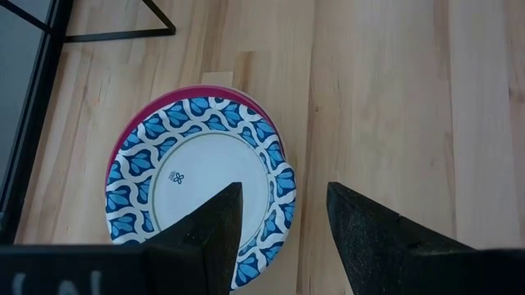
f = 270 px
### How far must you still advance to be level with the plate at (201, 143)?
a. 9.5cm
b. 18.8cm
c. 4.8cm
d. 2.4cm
b

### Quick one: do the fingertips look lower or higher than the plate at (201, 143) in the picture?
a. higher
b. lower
b

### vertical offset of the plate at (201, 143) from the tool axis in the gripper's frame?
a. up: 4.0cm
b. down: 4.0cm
b

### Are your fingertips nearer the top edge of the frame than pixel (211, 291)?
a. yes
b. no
a

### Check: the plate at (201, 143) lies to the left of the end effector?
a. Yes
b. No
a

